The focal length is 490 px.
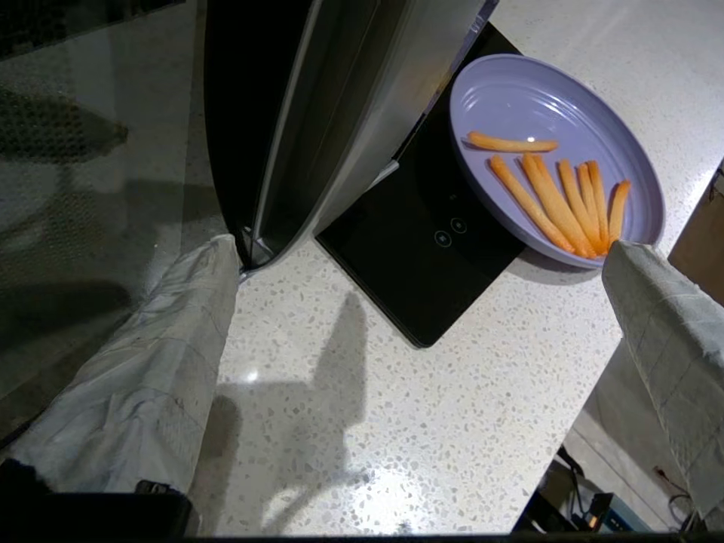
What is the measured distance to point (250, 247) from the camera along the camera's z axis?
191mm

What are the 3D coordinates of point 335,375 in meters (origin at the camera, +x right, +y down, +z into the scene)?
(-0.013, 0.054, 0.254)

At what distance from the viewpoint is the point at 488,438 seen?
0.270 meters

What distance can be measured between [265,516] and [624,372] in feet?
4.727

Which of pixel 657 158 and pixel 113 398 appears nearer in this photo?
pixel 113 398

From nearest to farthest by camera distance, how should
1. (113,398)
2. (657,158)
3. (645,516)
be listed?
1. (113,398)
2. (657,158)
3. (645,516)

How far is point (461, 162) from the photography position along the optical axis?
32.3cm

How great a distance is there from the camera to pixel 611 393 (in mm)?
1339

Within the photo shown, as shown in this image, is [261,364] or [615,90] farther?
[615,90]

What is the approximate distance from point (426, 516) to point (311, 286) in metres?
0.131

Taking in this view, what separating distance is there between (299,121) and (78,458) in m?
0.099

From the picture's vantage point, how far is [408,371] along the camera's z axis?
270mm

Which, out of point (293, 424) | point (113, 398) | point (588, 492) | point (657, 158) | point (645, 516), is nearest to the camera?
point (113, 398)

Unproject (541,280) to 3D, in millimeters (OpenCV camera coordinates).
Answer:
(125, 7, 337)

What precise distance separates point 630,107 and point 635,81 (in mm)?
52

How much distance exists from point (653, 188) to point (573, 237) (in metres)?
0.106

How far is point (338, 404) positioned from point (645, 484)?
4.389ft

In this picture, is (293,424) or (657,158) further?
(657,158)

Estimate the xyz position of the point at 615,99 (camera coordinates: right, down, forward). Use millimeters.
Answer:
(258, -175, 491)

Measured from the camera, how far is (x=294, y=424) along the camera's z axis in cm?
23.5

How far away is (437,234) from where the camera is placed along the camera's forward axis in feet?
1.033

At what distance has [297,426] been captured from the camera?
235 millimetres

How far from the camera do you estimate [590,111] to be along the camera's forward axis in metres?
0.415
